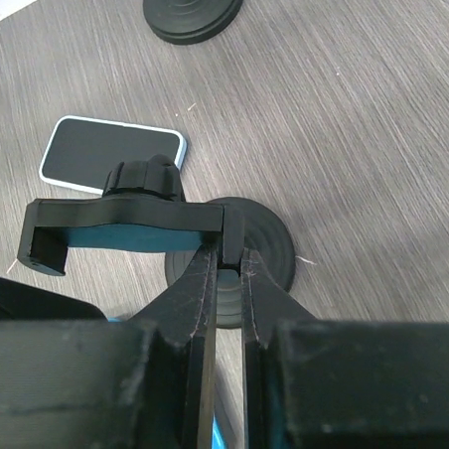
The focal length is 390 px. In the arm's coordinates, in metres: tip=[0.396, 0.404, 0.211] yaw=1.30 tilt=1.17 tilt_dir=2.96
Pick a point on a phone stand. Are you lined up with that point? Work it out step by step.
Phone stand: pixel (188, 9)
Spot straight below the gripper: (229, 257)
Error right in the picture ≈ -0.084 m
Error up in the picture ≈ 0.287 m
Picture right, in the arm's axes = (cos(yaw), sin(yaw)) = (cos(1.30), sin(1.30)) = (0.267, 0.964)
Picture up, in the arm's axes = (-sin(yaw), cos(yaw)) = (-0.964, 0.267)
Move = error right × picture right + error up × picture up = -0.084 × (0.267, 0.964) + 0.287 × (-0.964, 0.267) = (-0.299, -0.004) m
Goal = tip + move = (0.396, 0.404) + (-0.299, -0.004) = (0.097, 0.400) m
Distance to move = √((-0.299)² + (-0.004)²) = 0.299 m
Lined up (within 0.02 m)? 0.299 ≥ 0.02, so no
